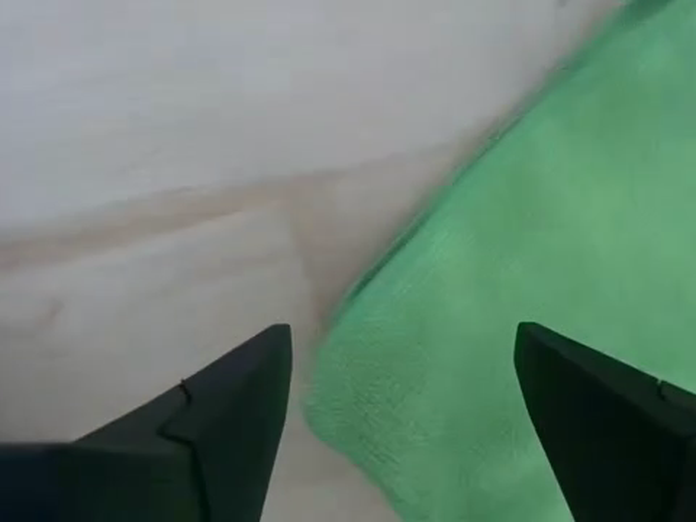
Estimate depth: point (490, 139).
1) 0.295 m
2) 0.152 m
2
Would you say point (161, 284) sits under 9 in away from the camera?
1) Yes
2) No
1
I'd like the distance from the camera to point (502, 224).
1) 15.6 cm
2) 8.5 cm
1
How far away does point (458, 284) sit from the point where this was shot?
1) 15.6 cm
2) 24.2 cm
1
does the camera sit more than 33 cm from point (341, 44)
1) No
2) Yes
1
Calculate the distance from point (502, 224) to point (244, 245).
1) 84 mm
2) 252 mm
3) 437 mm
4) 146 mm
1
